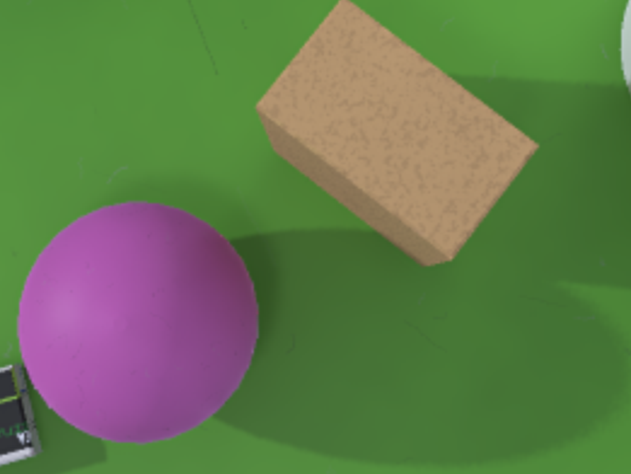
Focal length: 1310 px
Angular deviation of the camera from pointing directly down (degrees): 2 degrees
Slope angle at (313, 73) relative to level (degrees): 0 degrees
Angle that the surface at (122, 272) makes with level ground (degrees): 23 degrees
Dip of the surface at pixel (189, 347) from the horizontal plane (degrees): 34 degrees
